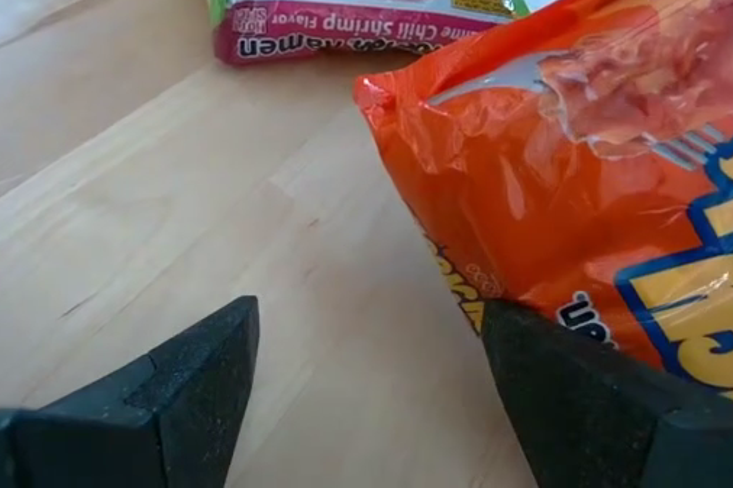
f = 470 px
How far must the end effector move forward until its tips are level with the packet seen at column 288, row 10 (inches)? 3.2 inches
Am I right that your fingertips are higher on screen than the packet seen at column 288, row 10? no
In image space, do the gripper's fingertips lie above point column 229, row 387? yes
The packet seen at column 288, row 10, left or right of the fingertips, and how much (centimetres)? left 2.4 centimetres
